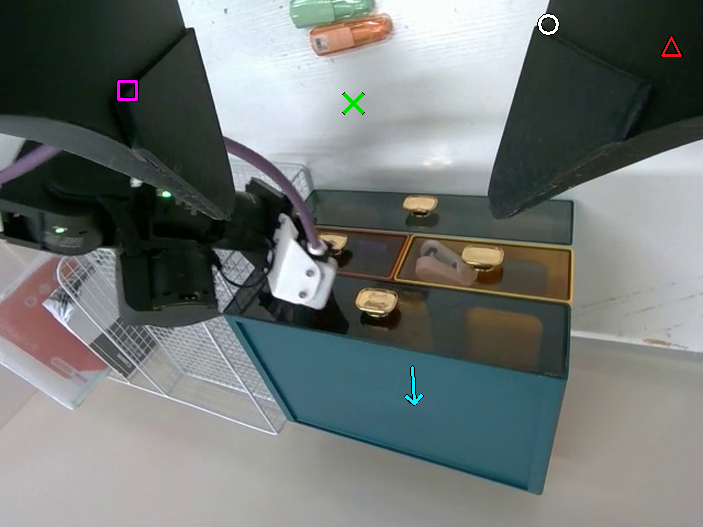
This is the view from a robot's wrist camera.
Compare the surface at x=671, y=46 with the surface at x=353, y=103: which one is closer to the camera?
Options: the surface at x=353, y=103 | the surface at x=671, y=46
the surface at x=671, y=46
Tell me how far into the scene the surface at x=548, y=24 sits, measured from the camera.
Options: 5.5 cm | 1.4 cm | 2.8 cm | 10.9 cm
10.9 cm
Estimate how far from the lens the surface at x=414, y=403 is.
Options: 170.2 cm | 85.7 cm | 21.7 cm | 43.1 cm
43.1 cm
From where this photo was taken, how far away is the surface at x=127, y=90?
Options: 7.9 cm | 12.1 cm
7.9 cm
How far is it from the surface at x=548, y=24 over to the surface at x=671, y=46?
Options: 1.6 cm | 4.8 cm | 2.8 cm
4.8 cm
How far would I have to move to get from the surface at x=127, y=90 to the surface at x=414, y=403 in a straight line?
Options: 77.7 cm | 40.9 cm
40.9 cm
